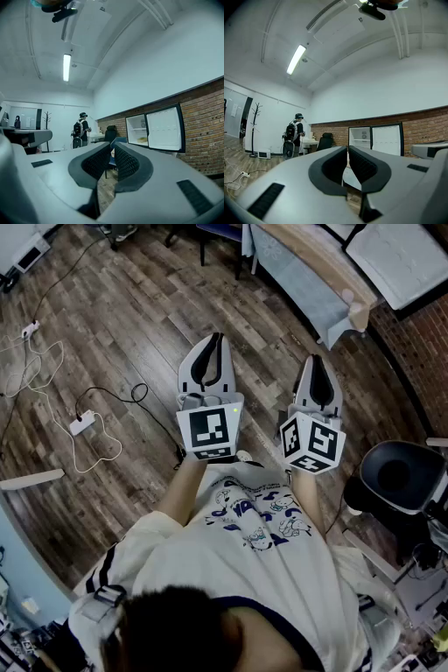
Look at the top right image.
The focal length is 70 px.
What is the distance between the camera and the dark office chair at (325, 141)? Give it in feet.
6.5 ft.
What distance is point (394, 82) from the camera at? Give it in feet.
Maybe 3.2 ft.
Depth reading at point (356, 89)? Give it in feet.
Around 5.4 ft.
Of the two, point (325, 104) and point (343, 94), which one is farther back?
Point (325, 104), I'd say.
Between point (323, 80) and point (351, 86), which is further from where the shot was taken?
My answer is point (323, 80).
